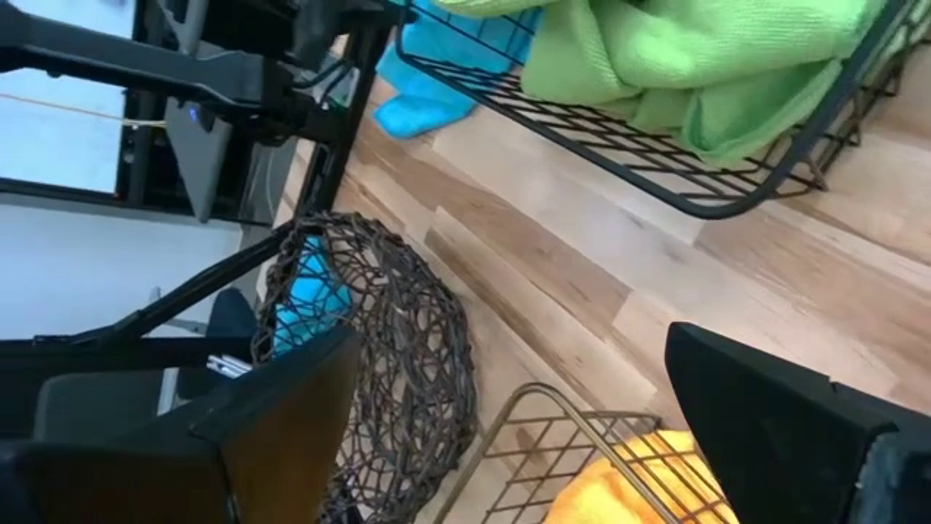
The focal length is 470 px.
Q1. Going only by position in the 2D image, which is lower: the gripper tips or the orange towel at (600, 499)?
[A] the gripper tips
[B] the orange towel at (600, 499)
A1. B

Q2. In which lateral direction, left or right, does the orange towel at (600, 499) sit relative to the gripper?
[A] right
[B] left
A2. A

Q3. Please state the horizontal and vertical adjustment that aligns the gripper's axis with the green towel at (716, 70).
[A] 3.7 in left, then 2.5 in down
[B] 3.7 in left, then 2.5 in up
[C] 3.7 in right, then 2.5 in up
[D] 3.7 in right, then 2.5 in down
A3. C

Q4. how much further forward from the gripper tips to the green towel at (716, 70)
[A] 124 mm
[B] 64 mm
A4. A

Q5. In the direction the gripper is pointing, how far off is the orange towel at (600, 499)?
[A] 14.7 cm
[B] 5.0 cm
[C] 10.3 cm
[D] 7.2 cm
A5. D

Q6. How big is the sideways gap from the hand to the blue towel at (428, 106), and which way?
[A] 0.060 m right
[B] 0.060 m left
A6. B

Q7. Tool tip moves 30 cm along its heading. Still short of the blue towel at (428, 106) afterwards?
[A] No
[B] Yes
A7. B

